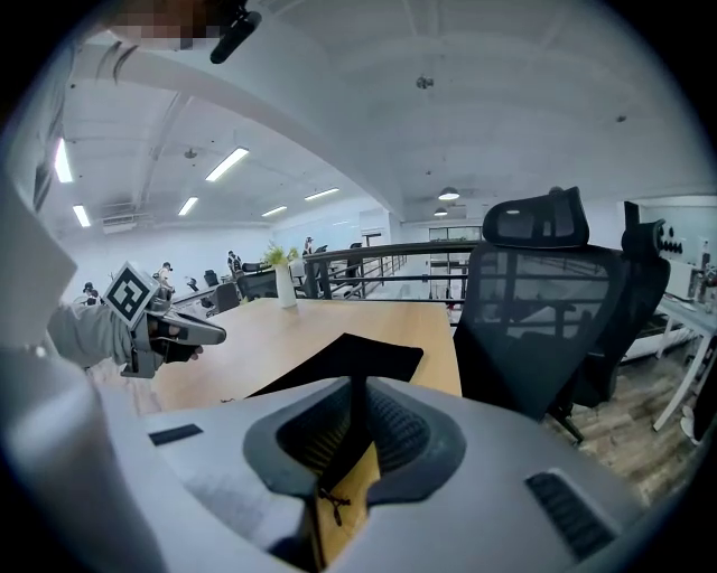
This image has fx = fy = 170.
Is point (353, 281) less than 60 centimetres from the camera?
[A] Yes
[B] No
[B] No
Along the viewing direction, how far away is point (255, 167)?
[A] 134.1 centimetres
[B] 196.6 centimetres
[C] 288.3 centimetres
[C] 288.3 centimetres
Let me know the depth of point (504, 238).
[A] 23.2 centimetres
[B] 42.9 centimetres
[B] 42.9 centimetres
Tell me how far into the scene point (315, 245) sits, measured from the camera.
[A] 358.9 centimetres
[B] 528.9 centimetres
[B] 528.9 centimetres
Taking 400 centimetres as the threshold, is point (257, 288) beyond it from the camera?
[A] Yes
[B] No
[B] No
